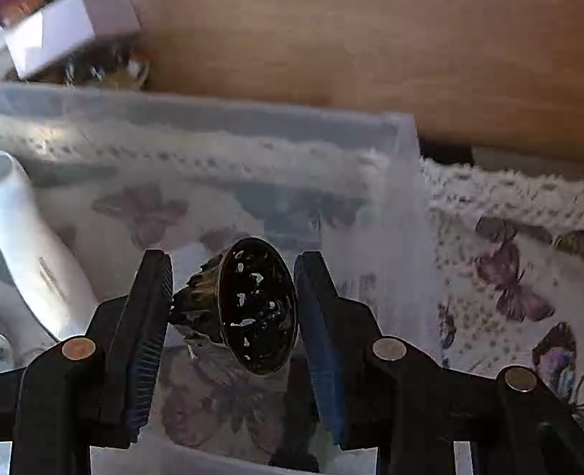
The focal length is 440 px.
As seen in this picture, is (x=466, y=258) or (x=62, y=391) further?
(x=466, y=258)

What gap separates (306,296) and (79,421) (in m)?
0.057

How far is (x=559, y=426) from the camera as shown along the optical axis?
0.205 feet

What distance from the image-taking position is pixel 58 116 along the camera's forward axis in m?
0.238

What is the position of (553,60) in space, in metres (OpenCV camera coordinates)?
(0.195, -0.116, 0.264)

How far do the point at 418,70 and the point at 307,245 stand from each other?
15.5 centimetres

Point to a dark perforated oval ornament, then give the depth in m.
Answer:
(252, 304), 0.110 m

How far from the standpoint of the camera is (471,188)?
0.268m

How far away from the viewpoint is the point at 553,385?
184mm

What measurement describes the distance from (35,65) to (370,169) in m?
0.230

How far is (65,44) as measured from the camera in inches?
9.10

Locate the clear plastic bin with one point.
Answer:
[400,200]

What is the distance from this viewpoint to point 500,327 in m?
0.207

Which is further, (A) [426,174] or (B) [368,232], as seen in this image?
(A) [426,174]

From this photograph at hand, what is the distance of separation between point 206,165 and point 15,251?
0.130 meters

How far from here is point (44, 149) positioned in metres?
0.250

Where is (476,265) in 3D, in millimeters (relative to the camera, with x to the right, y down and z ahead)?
(103, 19, 233)

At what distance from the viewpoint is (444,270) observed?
231 mm

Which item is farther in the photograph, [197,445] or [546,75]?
[546,75]
